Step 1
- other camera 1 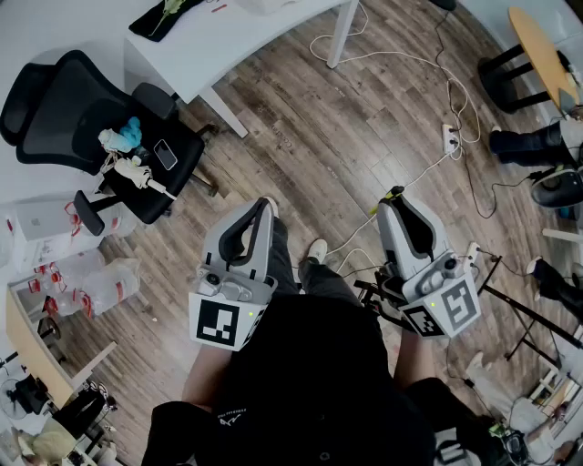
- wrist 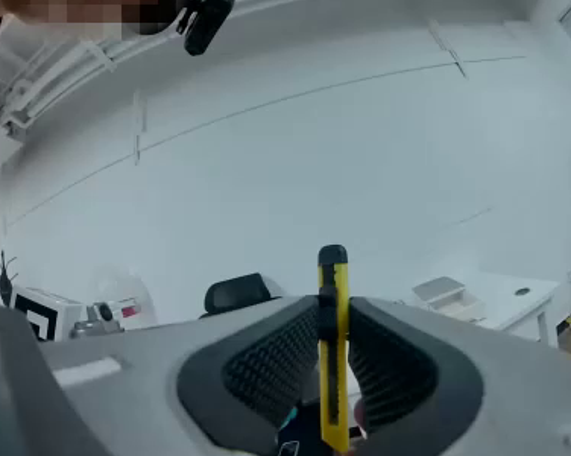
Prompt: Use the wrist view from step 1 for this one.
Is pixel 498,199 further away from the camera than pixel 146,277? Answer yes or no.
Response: No.

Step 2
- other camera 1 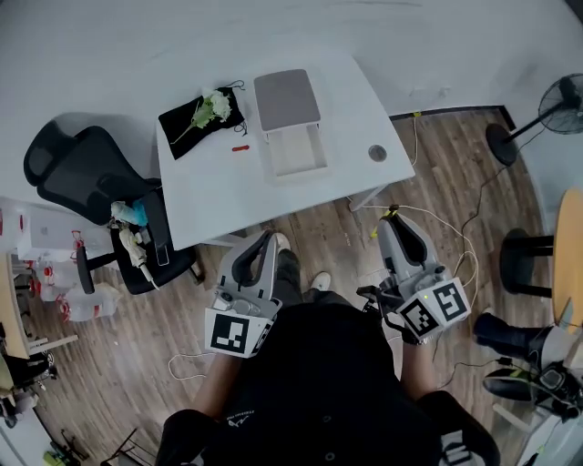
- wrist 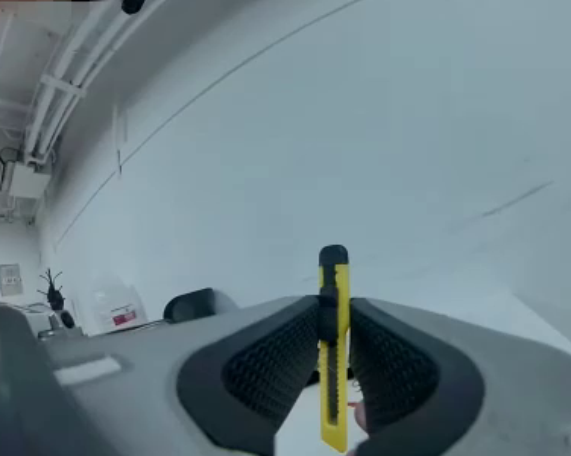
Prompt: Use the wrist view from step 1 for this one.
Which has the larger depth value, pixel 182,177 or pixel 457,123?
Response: Pixel 182,177.

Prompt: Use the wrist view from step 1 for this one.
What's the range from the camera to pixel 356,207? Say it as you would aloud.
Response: One hundred nineteen centimetres.

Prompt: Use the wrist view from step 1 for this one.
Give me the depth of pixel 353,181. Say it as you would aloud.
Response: One hundred twenty centimetres.

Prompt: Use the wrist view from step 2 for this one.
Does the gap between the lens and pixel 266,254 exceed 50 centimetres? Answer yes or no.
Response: Yes.

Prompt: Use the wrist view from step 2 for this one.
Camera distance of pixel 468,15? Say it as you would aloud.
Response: Forty-five centimetres.

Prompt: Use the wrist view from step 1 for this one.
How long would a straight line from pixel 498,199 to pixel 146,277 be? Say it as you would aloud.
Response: Two hundred twenty-eight centimetres.

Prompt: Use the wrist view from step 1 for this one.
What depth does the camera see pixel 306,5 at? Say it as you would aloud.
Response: One hundred thirty-one centimetres.

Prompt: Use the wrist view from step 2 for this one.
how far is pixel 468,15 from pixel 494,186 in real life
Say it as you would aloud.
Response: Sixty-nine centimetres.

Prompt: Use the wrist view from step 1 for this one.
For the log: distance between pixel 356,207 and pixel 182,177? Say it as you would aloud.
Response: One hundred ten centimetres.

